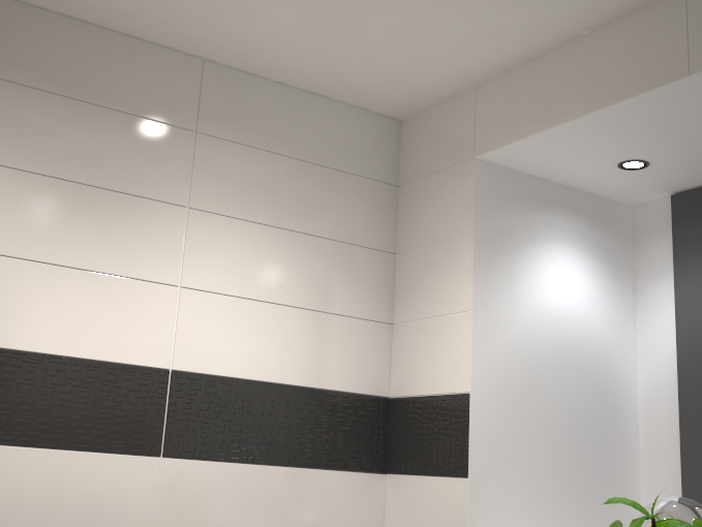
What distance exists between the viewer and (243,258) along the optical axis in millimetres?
3226

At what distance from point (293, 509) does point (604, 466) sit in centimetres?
116

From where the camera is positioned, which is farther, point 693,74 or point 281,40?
point 281,40

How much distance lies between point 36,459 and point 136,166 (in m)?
0.99

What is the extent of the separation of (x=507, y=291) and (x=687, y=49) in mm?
1057

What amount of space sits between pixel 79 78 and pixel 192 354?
996mm

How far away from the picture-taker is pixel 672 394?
3466mm

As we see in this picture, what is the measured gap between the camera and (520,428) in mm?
3224

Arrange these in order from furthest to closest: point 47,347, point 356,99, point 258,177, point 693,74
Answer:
point 356,99
point 258,177
point 47,347
point 693,74

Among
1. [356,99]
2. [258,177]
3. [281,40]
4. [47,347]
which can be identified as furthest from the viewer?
[356,99]

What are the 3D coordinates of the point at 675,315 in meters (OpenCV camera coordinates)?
(1.21, 0.19, 3.48)

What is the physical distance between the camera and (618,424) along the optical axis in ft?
11.5

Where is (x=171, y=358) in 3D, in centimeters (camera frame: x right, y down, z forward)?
(-59, 31, 301)

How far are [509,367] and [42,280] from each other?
1598mm

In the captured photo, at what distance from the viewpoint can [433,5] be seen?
2827 millimetres

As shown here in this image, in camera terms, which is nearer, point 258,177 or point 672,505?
point 672,505

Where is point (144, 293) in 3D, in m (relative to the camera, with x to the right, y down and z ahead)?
(-0.68, 0.10, 3.00)

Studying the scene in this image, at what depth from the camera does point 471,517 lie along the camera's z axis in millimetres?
3039

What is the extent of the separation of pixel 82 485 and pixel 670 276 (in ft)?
7.45

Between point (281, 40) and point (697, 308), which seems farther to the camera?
point (697, 308)

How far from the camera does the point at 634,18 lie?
279 centimetres

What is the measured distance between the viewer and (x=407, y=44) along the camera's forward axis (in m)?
3.09

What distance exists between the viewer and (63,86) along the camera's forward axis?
2949 mm
